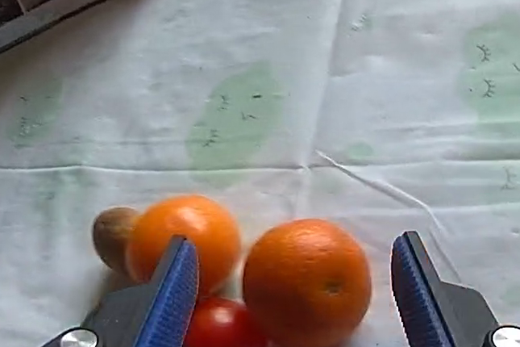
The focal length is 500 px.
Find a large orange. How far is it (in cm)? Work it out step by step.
Position in the image: (305, 279)
Edges: (243, 285), (370, 285)
Span in pixels = 370 - 243 = 127 px
Real span ≈ 3.6 cm
Depth = focal length × real span / span in pixels = 500 × 3.6 / 127 = 14.2 cm
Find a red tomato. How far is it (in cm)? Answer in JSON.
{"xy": [225, 345], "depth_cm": 13.7}
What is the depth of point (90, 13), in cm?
35.6
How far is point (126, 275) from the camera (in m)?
0.176
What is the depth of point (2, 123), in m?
0.292
